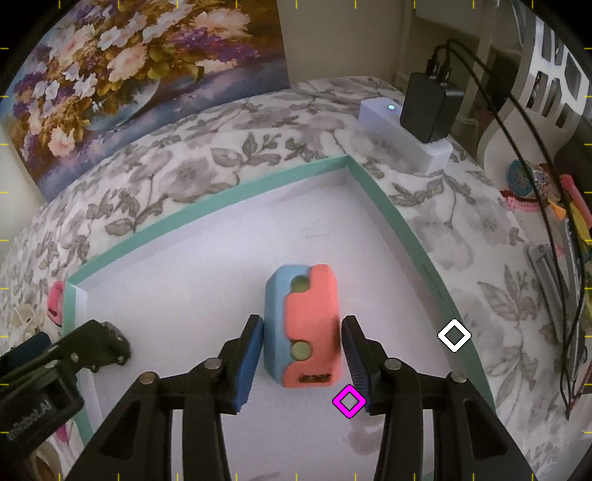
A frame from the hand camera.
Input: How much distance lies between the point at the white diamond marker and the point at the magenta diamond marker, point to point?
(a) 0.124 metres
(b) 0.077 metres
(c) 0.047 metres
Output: (b) 0.077 metres
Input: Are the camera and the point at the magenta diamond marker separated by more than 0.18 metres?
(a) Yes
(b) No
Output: (b) No
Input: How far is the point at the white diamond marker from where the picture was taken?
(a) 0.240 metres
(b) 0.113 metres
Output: (b) 0.113 metres
